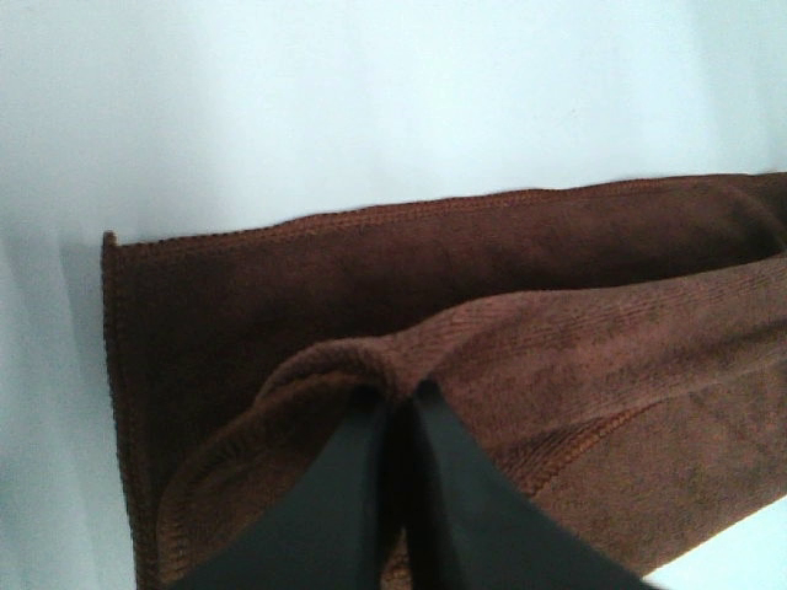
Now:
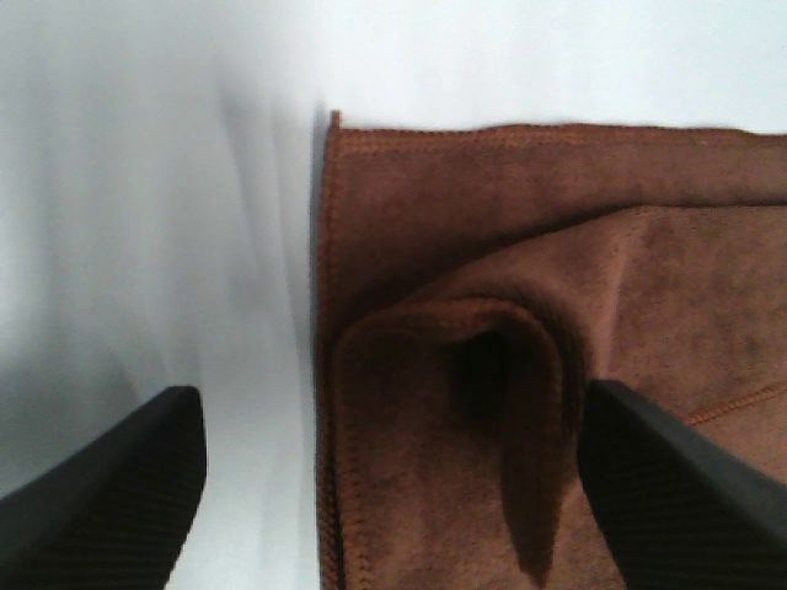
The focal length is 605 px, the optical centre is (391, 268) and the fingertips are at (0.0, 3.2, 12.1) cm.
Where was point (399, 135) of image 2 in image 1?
[189, 242]
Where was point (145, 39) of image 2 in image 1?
out of view
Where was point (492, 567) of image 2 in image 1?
out of view
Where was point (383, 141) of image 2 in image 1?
[172, 250]
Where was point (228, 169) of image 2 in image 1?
[15, 296]
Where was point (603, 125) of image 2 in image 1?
[401, 204]
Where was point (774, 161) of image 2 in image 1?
[577, 211]
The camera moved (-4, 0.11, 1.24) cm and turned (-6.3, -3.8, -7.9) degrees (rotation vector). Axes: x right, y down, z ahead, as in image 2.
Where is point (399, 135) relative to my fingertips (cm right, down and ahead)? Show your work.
Match in image 1: (189, 242)
Lens distortion: small
With the camera's turn undone = (189, 242) rotated by (6.3, 3.8, 7.9) degrees = (240, 151)
Shift in x = 240 - 399 = -159 px
Pixels from centre = 240 - 391 = -151 px
Depth = (focal length * move right - pixels from centre * move ahead) / shift = (605 * (-4) - (-151) * 1.24) / (-159) = (-2420 - (-187.24)) / (-159) = -2232.76 / (-159) = 14.0 cm
Right of the camera = (x - centre x) * depth / focal length = (399 - 391) * 14.0 / 605 = 0.2 cm
Down from the camera = (y - centre y) * depth / focal length = (135 - 268) * 14.0 / 605 = -3.1 cm
Offset = (right, down, depth) - fingertips = (0.2, -3.1, 14.0) - (0.0, 3.2, 12.1) = (0.2, -6.3, 1.9) cm
Between the fingers? no
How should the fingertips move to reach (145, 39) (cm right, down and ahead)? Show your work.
Match in image 1: out of view, so can't triangulate
Depth ≈ 12.1 cm
Right of the camera = (x - centre x) * depth / focal length = (145 - 391) * 12.1 / 605 = -4.9 cm
Down from the camera = (y - centre y) * depth / focal length = (39 - 268) * 12.1 / 605 = -4.6 cm
Offset = (right, down, depth) - fingertips = (-4.9, -4.6, 12.1) - (0.0, 3.2, 12.1) = (-4.9, -7.8, 0.0) cm
Between the fingers? no
